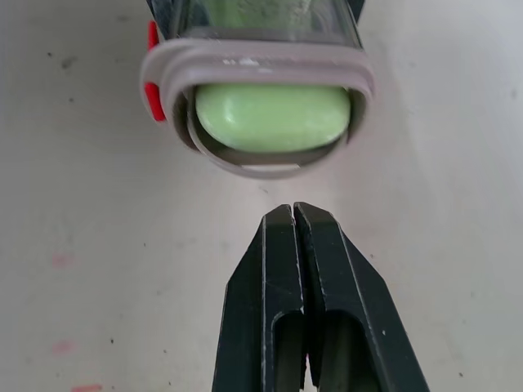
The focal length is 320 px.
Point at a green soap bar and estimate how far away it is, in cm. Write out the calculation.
Location: (249, 118)
Edge pixels: (198, 118), (349, 118)
Apparent size = 349 - 198 = 151 px
Physical size: about 4.1 cm
Distance from the camera = focal length * physical size / apparent size = 320 * 4.1 / 151 = 8.7 cm
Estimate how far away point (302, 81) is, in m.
0.080
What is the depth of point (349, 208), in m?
0.141
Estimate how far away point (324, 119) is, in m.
0.083
